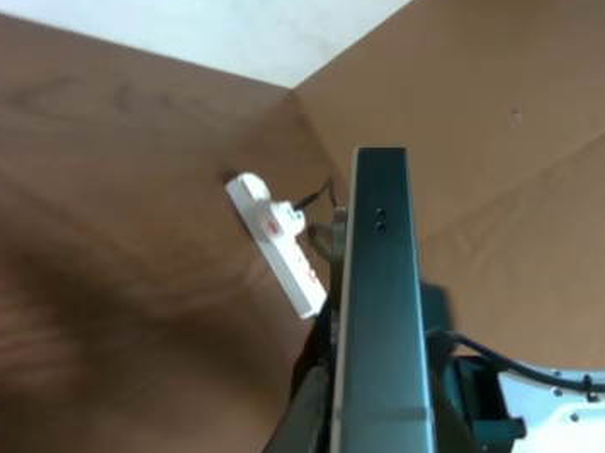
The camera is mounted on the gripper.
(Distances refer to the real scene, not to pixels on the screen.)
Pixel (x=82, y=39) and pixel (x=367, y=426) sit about 70.5 centimeters from each other.
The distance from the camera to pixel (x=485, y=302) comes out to 105.0 centimeters.
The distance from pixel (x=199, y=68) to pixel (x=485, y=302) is 67.2 centimeters.
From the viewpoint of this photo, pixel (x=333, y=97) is 115.7 centimeters away.
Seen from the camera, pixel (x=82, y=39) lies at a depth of 68.0 centimeters.
